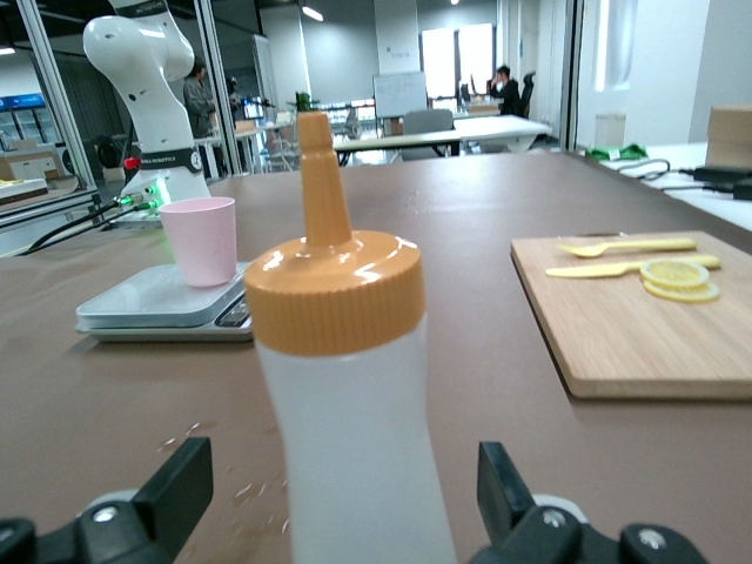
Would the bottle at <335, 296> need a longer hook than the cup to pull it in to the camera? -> no
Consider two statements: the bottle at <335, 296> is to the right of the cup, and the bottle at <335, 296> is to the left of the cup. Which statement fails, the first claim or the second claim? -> the second claim
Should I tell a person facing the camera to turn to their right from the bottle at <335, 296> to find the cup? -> yes
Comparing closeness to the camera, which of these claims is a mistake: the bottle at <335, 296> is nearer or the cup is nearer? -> the cup is nearer
